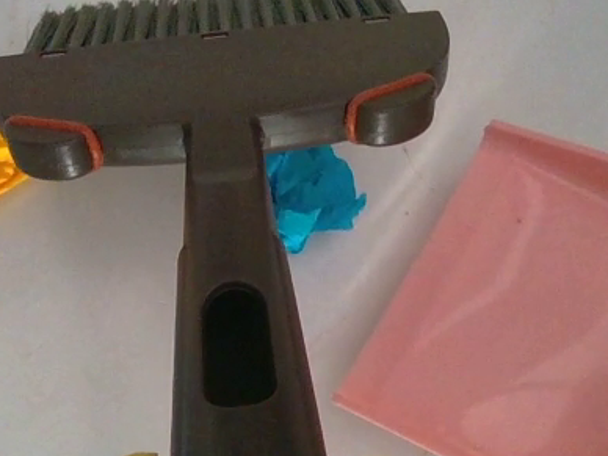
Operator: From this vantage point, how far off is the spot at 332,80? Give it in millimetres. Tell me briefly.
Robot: Estimated at 182mm.
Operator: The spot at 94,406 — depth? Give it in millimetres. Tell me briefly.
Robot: Close to 230mm.
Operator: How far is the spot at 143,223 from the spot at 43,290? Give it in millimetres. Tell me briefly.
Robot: About 48mm, straight-line.
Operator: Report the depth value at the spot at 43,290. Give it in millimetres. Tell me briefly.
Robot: Estimated at 235mm.
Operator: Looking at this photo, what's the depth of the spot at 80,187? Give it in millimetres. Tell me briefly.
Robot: Approximately 250mm.
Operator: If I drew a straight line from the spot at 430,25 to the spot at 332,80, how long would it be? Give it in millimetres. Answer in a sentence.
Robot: It's about 44mm.
